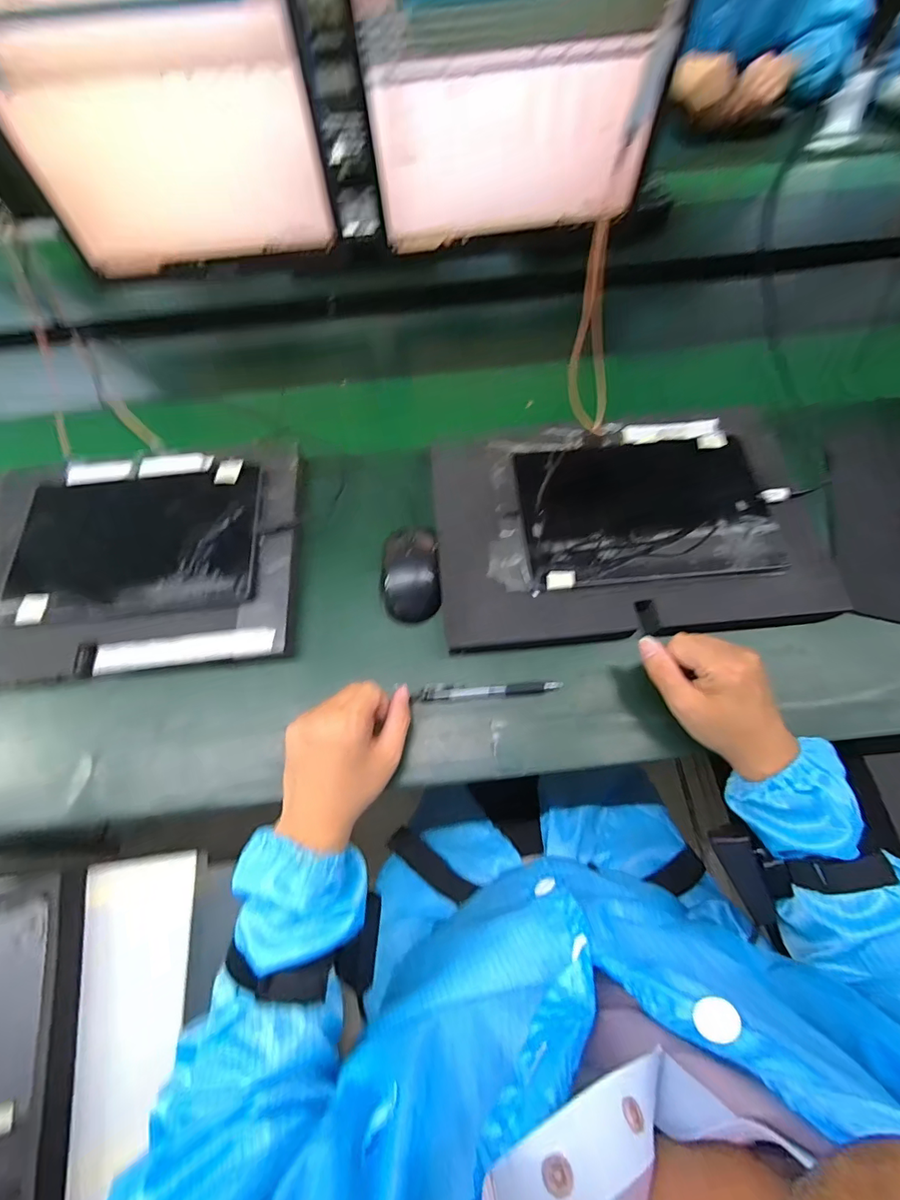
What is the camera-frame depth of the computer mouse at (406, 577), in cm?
49.2
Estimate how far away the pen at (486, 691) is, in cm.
44.3
